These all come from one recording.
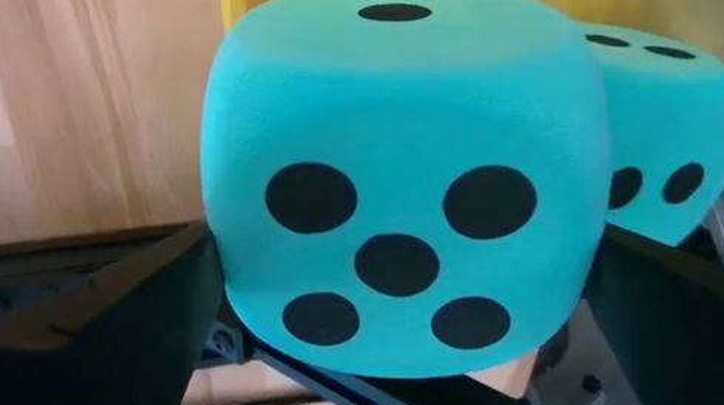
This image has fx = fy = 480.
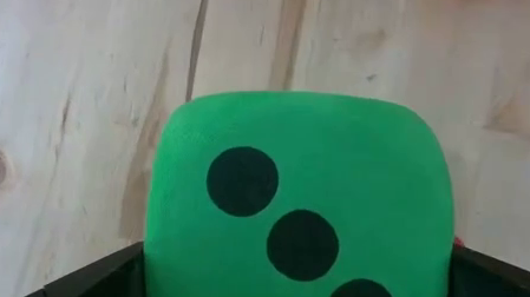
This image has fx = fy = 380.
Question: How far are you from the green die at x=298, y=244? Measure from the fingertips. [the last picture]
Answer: 1.9 centimetres

